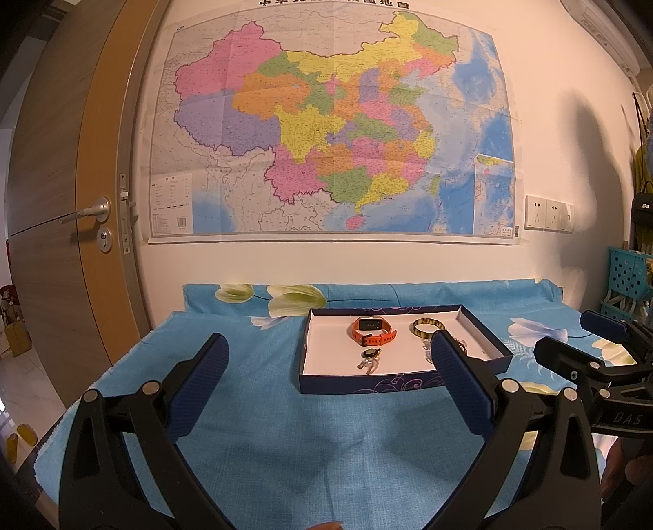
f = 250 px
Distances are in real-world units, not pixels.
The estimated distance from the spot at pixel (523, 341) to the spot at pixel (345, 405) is 34.1 centimetres.
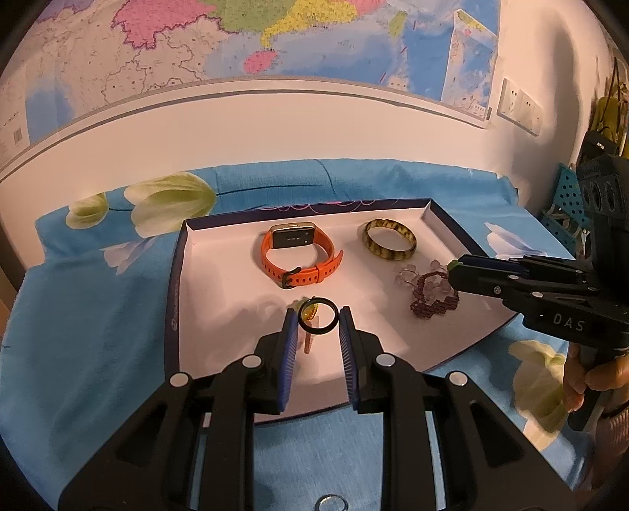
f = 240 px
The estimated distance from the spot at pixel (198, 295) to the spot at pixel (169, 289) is 3.4 centimetres.
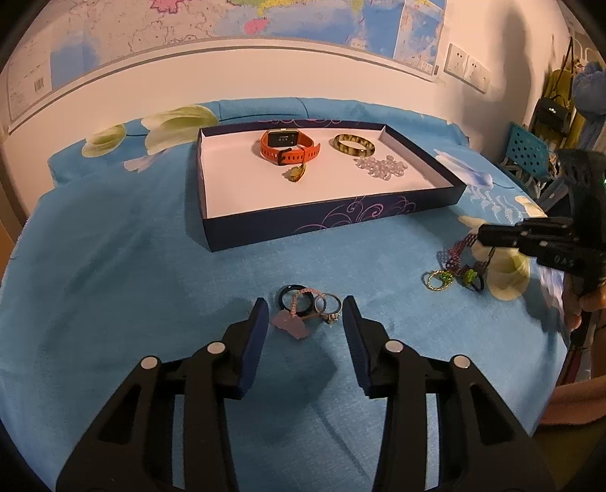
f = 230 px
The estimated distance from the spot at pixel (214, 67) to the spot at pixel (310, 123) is 18.1 centimetres.
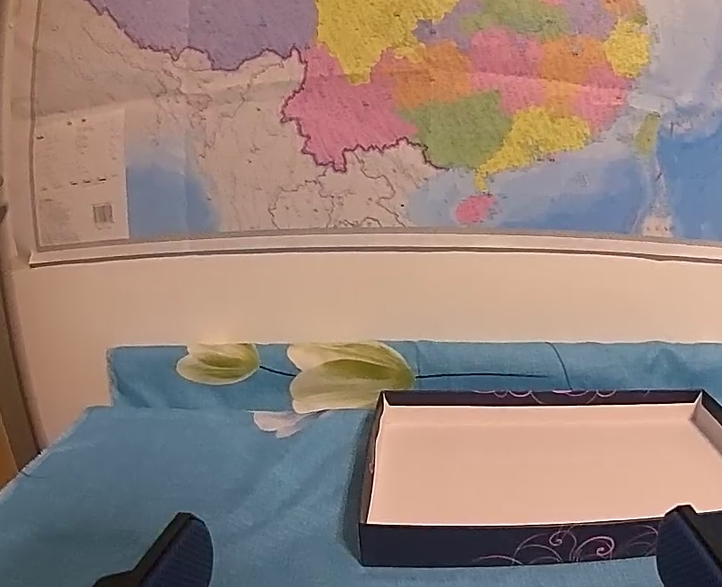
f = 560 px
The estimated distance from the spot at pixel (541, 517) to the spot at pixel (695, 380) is 29.4 centimetres.
